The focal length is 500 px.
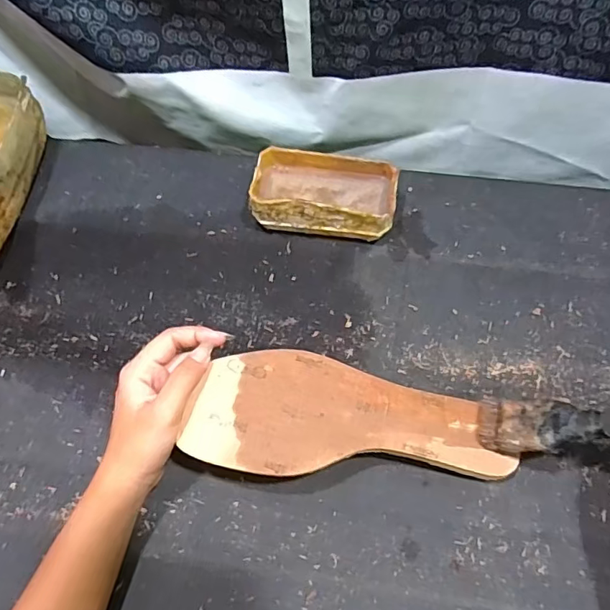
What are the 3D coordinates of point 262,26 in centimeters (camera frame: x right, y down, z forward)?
(-4.9, -31.9, 58.6)

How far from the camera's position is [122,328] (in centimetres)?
46.3

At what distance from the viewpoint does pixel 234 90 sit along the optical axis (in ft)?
2.160

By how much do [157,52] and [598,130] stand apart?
0.576m

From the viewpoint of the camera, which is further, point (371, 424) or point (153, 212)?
point (153, 212)

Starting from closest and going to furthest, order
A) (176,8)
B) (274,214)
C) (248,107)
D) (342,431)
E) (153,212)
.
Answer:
(342,431) → (274,214) → (153,212) → (176,8) → (248,107)

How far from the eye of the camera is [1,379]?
1.352 ft

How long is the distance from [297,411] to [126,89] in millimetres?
527

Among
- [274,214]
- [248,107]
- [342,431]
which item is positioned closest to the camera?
[342,431]

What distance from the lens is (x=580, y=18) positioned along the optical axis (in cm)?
55.3

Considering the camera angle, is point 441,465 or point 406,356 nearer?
point 441,465

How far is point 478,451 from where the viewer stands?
13.92 inches

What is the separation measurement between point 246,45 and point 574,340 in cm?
49.3

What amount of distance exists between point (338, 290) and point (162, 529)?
244mm

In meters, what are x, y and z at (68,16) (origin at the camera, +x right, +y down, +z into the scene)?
(-0.272, -0.331, 0.586)

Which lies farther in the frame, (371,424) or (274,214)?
(274,214)

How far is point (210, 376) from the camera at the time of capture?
0.342m

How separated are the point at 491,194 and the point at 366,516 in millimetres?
318

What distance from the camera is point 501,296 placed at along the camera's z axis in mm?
449

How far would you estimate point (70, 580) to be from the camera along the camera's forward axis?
0.298 metres

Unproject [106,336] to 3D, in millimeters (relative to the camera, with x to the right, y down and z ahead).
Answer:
(-181, 29, 455)

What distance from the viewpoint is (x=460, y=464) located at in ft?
1.140

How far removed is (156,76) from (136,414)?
0.482 metres
